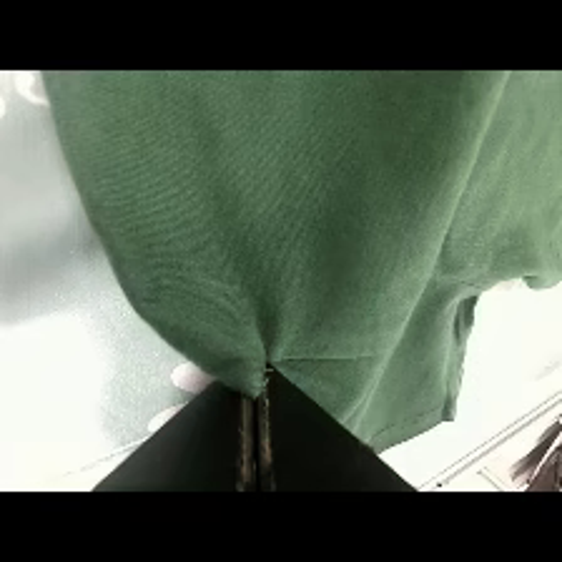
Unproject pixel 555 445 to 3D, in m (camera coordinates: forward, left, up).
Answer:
(0.681, -0.332, -0.175)

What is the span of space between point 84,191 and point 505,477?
63.5 cm

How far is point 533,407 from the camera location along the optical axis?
0.526m

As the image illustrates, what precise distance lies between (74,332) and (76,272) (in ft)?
0.060

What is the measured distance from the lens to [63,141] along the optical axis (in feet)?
0.400

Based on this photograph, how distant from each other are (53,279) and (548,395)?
521 millimetres

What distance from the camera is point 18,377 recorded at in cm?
15.2

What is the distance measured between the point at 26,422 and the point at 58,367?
0.065ft

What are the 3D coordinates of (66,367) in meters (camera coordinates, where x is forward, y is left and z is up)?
(0.158, 0.051, -0.020)

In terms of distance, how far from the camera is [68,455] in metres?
0.179

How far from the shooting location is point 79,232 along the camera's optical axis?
136 millimetres

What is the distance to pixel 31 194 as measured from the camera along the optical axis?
0.415 ft

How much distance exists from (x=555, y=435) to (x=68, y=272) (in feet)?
2.190

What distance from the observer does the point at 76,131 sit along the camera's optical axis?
121 mm

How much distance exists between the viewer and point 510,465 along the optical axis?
62.5cm

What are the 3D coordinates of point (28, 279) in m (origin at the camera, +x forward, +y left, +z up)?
(0.137, 0.053, 0.003)

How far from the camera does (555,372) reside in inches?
19.95
